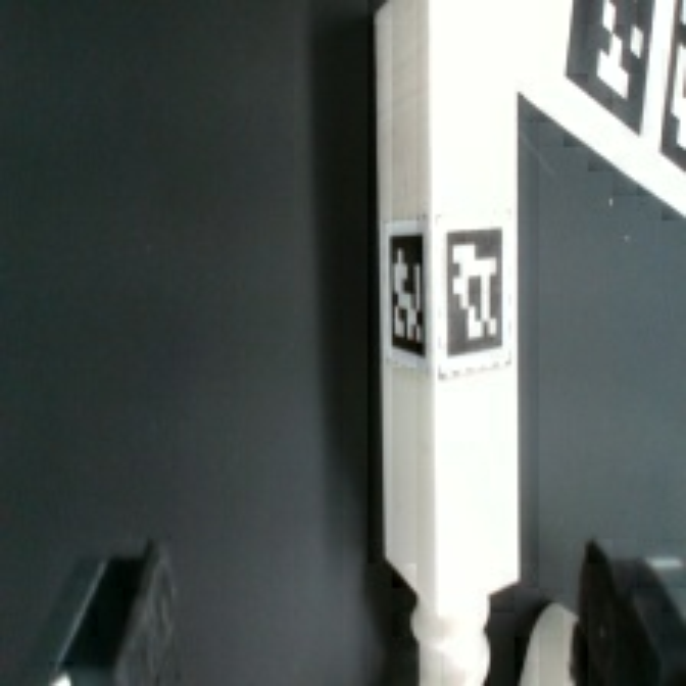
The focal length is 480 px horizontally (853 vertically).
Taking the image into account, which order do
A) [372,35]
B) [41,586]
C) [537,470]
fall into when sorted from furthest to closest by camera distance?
[537,470], [372,35], [41,586]

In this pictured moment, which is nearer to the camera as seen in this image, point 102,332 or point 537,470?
point 102,332

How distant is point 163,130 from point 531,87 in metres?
0.128

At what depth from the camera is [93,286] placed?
4.77 inches

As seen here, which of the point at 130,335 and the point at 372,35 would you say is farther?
the point at 372,35

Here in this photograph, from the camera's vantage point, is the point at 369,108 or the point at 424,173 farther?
the point at 369,108

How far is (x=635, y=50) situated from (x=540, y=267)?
0.072 meters

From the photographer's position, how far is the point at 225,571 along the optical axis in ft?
0.450

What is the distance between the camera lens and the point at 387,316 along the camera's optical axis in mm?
150

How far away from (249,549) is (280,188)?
0.060 metres

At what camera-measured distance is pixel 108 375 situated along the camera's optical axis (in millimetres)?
123

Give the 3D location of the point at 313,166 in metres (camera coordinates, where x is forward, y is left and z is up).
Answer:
(0.144, 0.010, 0.029)

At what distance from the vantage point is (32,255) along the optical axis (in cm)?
11.5

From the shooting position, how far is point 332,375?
14.9cm

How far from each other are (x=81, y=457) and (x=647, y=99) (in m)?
0.224

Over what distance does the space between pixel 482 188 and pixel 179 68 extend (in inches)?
3.27

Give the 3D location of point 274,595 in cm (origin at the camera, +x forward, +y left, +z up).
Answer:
(14.4, 2.2, -4.3)

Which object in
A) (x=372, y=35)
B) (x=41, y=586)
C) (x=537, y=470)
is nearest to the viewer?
(x=41, y=586)

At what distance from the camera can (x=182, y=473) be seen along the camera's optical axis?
13.2 cm

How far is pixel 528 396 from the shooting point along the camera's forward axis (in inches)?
7.21

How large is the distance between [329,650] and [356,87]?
0.099 meters

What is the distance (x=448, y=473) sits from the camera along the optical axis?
0.133 metres

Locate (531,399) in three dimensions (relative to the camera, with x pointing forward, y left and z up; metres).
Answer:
(0.184, -0.070, -0.013)
